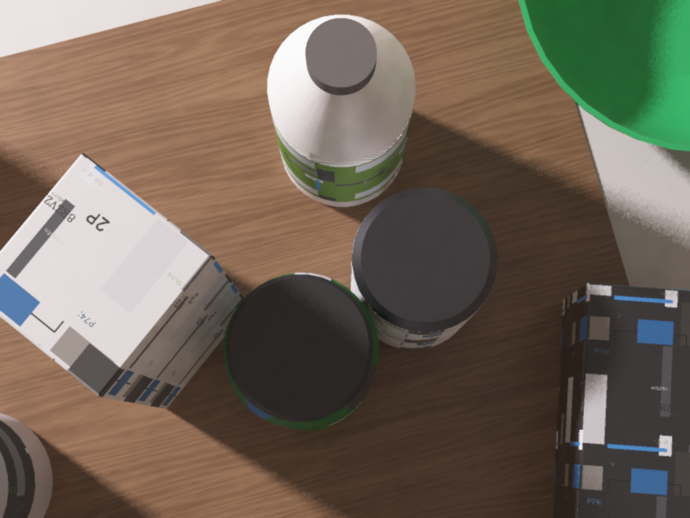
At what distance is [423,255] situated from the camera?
599mm

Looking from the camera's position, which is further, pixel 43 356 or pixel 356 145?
pixel 43 356

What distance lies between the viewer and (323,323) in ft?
1.89

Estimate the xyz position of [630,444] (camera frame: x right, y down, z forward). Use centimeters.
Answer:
(13.5, 8.8, 63.2)

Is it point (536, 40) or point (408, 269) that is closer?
point (408, 269)

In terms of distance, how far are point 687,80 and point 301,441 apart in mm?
287

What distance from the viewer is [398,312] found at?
0.60 m

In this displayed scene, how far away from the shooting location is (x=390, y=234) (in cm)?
60.1

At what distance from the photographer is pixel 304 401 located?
57.3 centimetres

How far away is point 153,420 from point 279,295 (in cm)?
16.7

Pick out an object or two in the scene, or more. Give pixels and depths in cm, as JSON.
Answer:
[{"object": "can", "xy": [423, 266], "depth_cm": 59.9}, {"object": "jar", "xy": [301, 351], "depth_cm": 57.6}]

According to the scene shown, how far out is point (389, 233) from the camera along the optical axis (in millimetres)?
601

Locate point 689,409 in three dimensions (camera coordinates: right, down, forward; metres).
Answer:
(0.164, 0.072, 0.634)

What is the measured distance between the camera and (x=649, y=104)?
72.2 cm

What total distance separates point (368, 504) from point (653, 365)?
0.17m

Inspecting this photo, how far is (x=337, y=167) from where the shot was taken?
624 mm

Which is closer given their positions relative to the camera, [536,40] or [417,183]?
[536,40]

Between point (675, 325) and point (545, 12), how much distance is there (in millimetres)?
186
